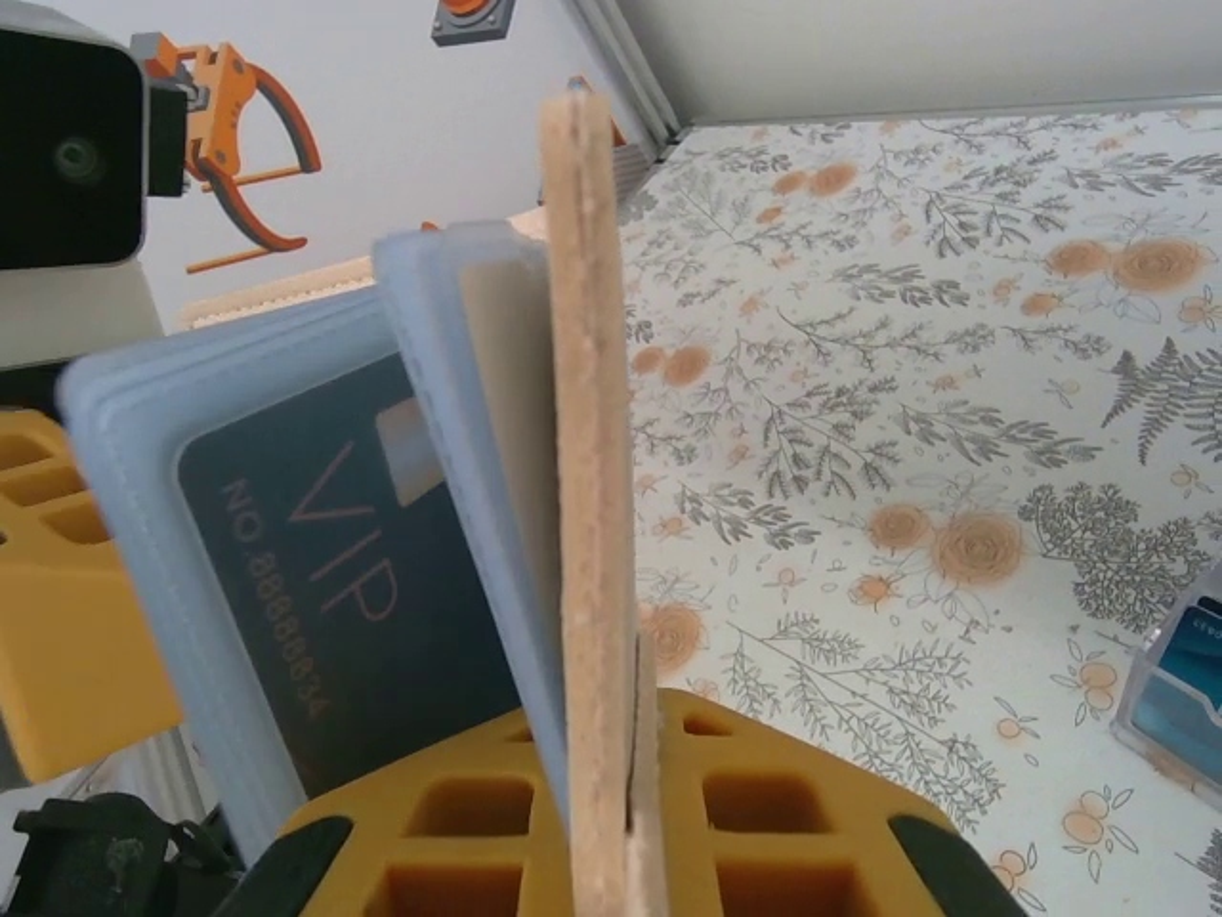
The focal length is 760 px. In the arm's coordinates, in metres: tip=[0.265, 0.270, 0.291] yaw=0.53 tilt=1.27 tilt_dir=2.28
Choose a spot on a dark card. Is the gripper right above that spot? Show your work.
Dark card: at (354, 575)
Going straight down, the gripper lands: below the image
Gap right in the image ≈ -0.014 m
Gap up in the image ≈ 0.008 m
Image right, in the arm's axes = (cos(yaw), sin(yaw)) = (cos(0.53), sin(0.53)) = (0.863, 0.506)
Image up, in the arm's axes = (-sin(yaw), cos(yaw)) = (-0.506, 0.863)
Move = gap right × image right + gap up × image up = -0.014 × (0.863, 0.506) + 0.008 × (-0.506, 0.863) = (-0.016, 0.000) m
New position = tip + move = (0.265, 0.270) + (-0.016, 0.000) = (0.249, 0.270) m
Distance to move = √((-0.016)² + 0.000²) = 0.016 m
Lined up (within 0.02 m)? 0.016 < 0.02, so yes
